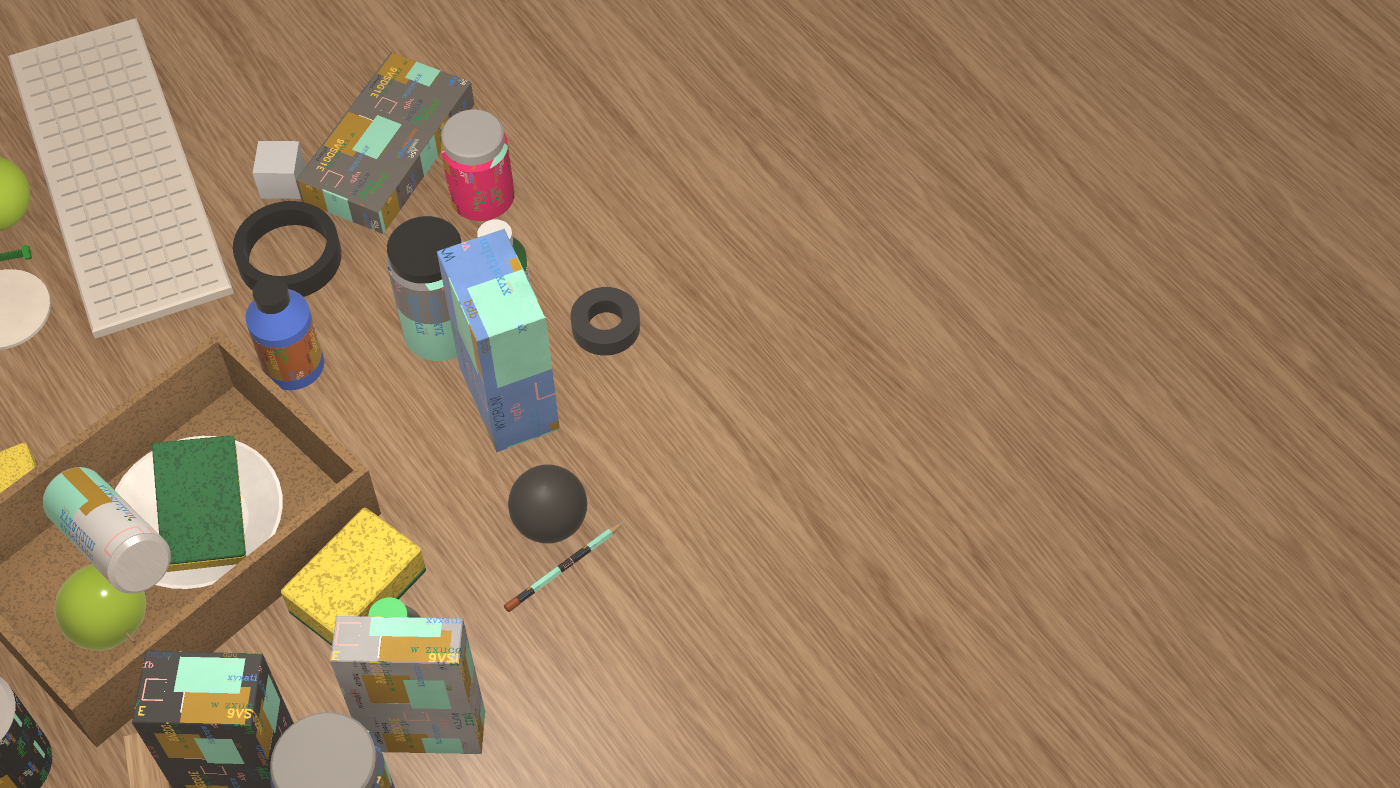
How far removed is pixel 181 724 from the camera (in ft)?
4.79

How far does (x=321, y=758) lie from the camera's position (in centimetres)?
148.0

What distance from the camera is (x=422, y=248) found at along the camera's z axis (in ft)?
5.63

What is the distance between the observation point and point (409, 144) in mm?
1904

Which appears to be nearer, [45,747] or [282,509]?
[45,747]

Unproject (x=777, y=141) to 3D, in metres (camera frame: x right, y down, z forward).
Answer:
(0.075, -0.244, 1.948)

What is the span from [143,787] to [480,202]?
24.10 inches

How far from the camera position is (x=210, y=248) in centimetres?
186.6

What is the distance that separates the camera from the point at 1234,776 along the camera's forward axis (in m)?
1.60

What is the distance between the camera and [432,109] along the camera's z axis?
1927mm

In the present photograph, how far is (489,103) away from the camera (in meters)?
1.98

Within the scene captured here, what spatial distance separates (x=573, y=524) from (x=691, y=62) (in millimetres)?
553

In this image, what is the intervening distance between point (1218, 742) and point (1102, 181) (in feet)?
1.87

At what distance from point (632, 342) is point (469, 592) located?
28.2cm

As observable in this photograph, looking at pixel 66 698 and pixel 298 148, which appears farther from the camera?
pixel 298 148

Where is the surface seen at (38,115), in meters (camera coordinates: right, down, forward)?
(-0.640, -0.269, 1.949)

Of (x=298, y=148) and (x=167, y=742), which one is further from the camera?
(x=298, y=148)
